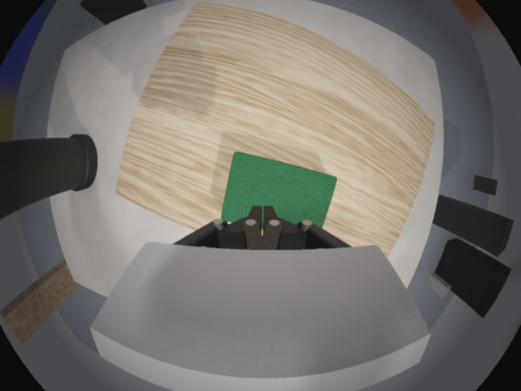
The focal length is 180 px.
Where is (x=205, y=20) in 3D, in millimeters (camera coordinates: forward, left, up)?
(154, 74, 237)

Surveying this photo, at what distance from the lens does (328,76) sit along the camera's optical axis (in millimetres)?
181

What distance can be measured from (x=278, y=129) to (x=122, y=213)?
9.54 inches

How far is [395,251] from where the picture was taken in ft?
0.80

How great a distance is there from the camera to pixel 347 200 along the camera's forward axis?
216 millimetres

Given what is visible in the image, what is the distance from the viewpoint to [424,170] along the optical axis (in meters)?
0.21

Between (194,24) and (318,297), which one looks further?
(194,24)

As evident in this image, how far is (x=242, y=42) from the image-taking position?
0.547 feet

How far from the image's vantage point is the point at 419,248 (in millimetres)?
250

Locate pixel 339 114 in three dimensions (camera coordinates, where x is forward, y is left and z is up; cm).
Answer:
(19.2, -9.7, 9.9)

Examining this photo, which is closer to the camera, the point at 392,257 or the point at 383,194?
the point at 383,194

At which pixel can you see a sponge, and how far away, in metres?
(277, 189), 0.181 metres

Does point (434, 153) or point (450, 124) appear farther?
point (450, 124)

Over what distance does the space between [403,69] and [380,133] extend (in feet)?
0.47

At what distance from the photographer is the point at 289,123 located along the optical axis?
0.19m

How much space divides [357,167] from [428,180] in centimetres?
17.2

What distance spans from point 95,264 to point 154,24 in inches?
16.80

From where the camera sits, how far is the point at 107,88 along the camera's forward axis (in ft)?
0.55
